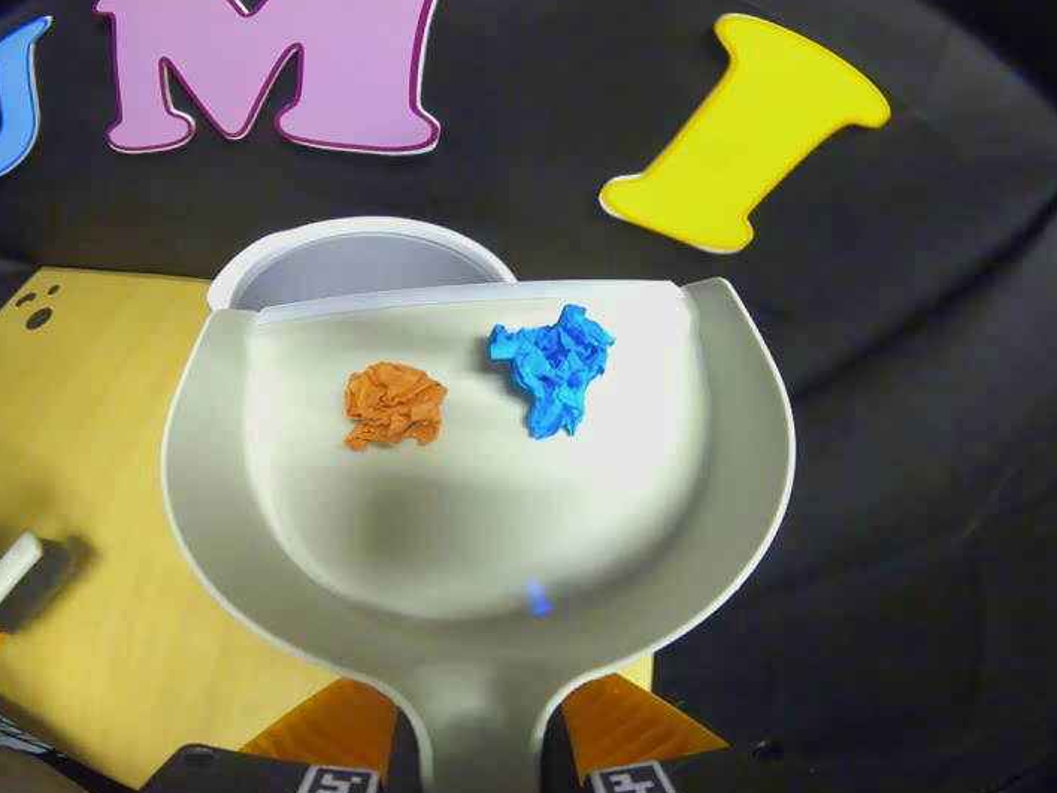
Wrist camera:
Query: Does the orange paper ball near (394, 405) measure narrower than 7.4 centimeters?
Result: yep
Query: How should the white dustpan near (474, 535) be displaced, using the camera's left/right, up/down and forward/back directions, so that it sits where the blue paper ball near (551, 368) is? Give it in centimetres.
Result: right: 2.8 centimeters, up: 6.7 centimeters, forward: 0.6 centimeters
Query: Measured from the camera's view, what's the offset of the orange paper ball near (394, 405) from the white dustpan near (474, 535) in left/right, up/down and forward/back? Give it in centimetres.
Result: left: 2.9 centimeters, up: 5.2 centimeters, forward: 1.2 centimeters
